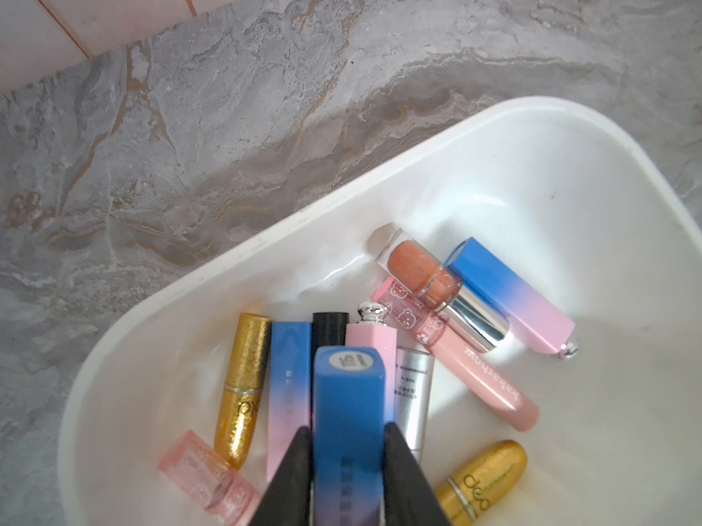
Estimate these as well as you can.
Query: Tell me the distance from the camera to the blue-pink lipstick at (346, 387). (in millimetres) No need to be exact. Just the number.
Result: 74
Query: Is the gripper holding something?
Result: Yes, a blue item.
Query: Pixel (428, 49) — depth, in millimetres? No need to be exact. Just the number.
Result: 202
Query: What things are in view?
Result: White bin, lipstick and lip gloss tubes, gripper fingers, marbled surface.
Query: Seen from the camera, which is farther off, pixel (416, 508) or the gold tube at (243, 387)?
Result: gold tube at (243, 387)
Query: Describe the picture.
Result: A gripper holds a blue cosmetic item over a white bin of assorted lip products, which sits on a grey marbled surface.
